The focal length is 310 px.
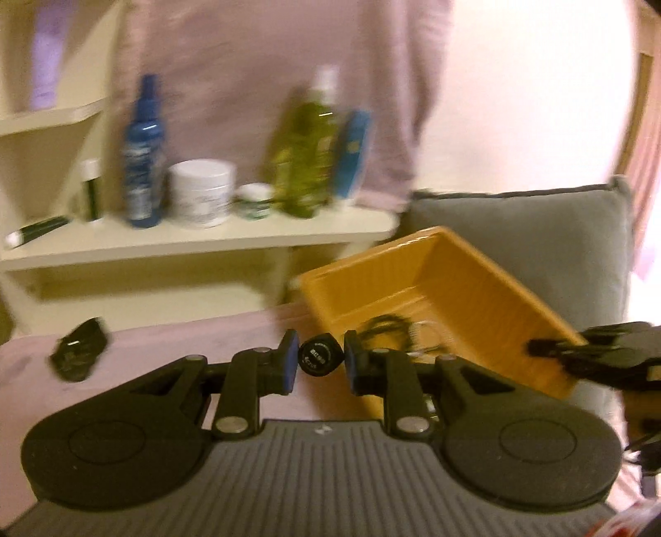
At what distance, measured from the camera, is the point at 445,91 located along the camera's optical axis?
468 millimetres

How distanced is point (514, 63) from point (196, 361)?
791 mm

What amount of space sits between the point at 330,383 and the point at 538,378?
22.7 cm

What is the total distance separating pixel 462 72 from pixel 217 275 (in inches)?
21.95

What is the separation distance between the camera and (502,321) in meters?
0.306

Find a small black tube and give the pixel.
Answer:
(319, 358)

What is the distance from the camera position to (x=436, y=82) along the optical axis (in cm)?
38.7

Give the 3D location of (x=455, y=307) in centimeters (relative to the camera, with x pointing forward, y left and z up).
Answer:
(36.2, -16.7, -5.6)

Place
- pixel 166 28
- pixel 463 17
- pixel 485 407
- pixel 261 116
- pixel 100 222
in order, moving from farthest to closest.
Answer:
pixel 463 17 > pixel 261 116 > pixel 100 222 > pixel 166 28 > pixel 485 407

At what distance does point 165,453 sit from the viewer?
47 mm

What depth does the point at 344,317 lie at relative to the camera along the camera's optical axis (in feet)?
1.225

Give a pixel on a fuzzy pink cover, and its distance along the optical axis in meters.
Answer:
(165, 343), 0.279 meters

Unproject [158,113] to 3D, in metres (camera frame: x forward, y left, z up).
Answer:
(0.263, 0.173, 0.157)

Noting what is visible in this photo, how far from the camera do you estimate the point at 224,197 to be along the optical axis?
30.4cm

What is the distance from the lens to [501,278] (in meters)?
0.308

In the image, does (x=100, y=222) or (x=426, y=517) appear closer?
(x=426, y=517)

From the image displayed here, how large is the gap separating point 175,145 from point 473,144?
0.574 m

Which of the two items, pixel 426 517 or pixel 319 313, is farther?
pixel 319 313

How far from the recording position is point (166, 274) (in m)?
0.380
